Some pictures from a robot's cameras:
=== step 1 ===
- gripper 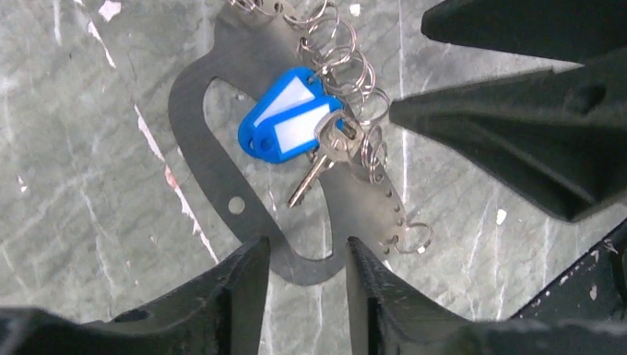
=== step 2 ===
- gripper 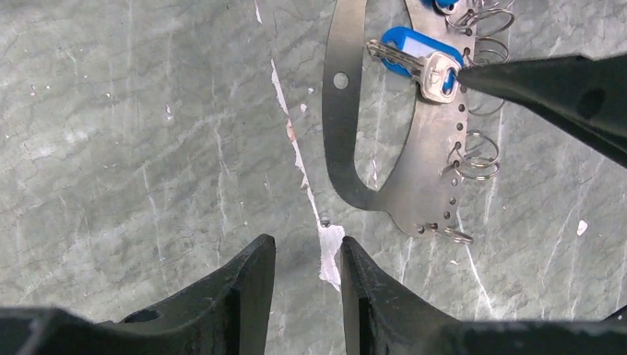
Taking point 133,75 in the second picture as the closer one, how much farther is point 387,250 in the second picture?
Roughly 4.3 cm
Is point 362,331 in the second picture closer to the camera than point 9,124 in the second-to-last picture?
Yes
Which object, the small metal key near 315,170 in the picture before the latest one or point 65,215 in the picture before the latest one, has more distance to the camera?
The small metal key near 315,170 in the picture before the latest one
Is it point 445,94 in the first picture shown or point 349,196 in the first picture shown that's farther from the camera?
Point 349,196 in the first picture shown
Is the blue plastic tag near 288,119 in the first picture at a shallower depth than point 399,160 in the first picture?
Yes
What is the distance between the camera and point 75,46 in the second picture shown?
Roughly 15.6 cm
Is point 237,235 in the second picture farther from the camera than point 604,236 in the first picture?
No
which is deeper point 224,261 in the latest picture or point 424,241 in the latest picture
Point 424,241 in the latest picture
